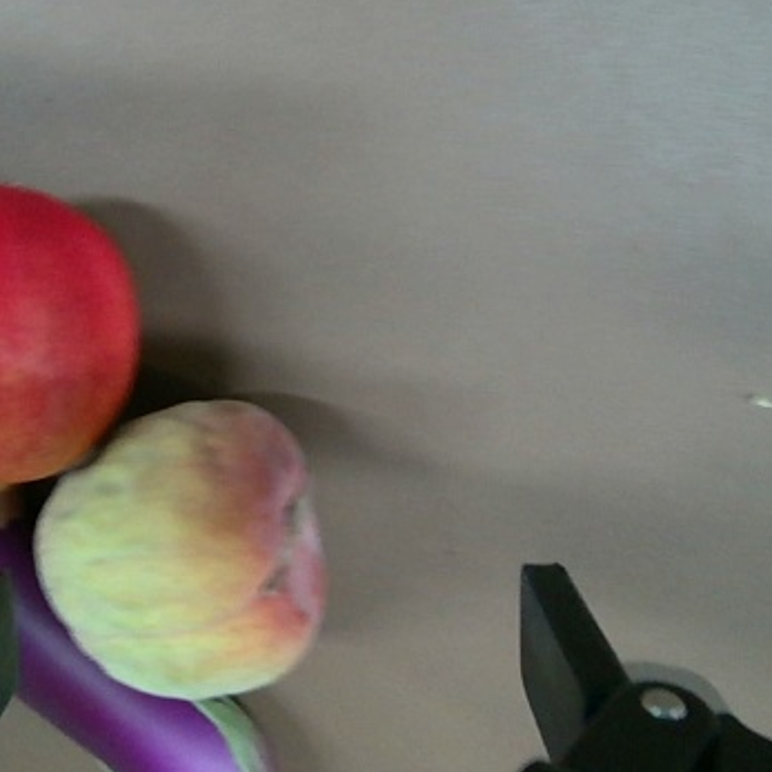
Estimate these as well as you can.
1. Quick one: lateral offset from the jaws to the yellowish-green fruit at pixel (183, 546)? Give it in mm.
left 22
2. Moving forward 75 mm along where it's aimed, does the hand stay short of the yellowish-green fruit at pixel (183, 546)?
No.
